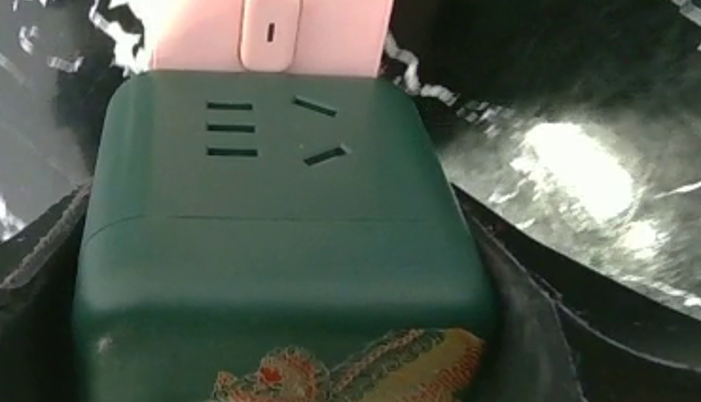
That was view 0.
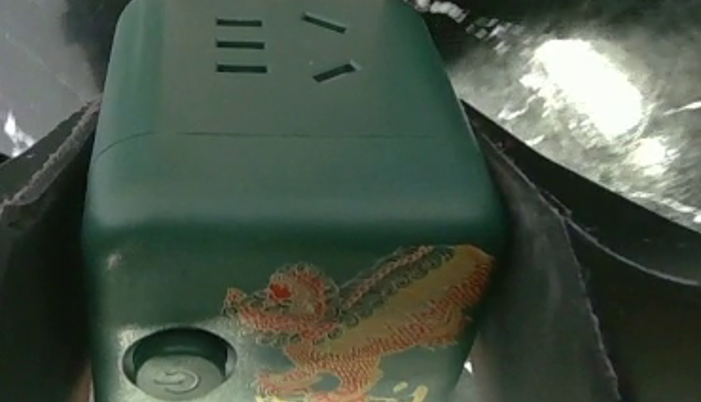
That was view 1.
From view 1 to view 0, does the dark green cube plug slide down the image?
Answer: yes
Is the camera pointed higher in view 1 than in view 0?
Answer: no
